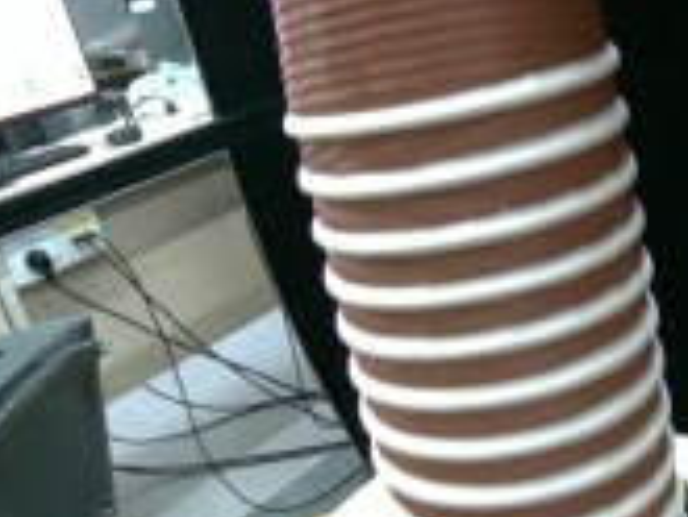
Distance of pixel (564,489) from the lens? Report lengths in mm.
221 mm
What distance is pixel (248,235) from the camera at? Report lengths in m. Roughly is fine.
1.87 m
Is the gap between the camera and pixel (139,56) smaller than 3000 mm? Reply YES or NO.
NO
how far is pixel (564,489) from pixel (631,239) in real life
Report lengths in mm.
65 mm
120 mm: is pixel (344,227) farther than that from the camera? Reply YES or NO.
YES
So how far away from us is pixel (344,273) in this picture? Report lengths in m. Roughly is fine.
0.23 m
